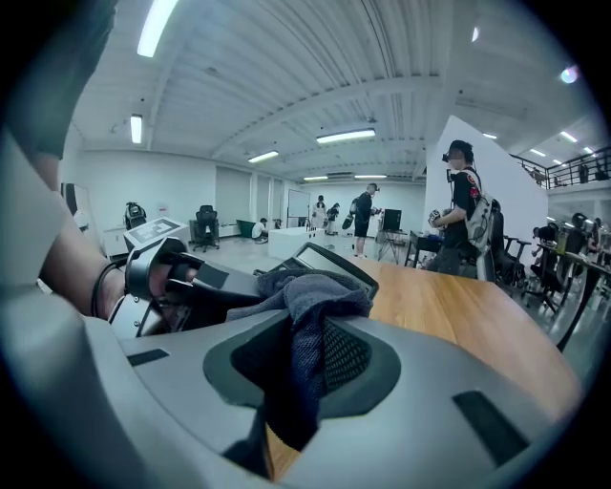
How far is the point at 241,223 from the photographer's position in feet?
17.018

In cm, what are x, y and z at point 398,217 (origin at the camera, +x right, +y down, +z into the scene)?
(207.6, -52.9, 280.2)

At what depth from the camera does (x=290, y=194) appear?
4.434 m

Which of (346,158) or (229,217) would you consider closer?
(346,158)

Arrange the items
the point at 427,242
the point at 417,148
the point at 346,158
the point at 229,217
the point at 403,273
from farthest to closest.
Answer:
the point at 229,217
the point at 346,158
the point at 417,148
the point at 427,242
the point at 403,273

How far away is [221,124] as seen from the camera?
2363 mm

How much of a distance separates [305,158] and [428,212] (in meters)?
3.713

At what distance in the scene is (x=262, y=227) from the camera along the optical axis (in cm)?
501.2

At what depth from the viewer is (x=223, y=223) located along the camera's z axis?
16.461 ft

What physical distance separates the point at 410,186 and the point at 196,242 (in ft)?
24.463

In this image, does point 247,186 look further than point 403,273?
Yes

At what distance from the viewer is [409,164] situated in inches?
149.02

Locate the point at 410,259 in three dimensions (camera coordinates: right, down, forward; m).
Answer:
(1.786, 0.298, 2.067)

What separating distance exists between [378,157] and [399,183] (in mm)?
1590

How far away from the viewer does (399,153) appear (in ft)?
10.682

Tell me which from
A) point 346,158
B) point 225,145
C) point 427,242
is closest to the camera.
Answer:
point 427,242

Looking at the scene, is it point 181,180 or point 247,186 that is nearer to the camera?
point 181,180

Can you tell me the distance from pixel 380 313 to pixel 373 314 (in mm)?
24

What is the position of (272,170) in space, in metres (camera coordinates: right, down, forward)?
(-1.260, -2.870, 5.413)

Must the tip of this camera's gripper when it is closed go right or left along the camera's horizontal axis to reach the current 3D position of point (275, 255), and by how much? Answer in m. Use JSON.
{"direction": "left", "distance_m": 0.654}

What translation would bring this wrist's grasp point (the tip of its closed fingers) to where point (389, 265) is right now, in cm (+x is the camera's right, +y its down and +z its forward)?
(49.6, 8.8, 64.4)

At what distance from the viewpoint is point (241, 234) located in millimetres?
5463

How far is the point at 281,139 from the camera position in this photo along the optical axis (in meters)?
3.290

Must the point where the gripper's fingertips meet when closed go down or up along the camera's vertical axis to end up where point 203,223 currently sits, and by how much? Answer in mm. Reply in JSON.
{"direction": "up", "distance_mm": 521}

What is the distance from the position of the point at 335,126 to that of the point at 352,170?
2.643 m

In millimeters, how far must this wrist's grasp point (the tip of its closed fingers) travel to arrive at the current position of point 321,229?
3724

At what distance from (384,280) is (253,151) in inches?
192.43
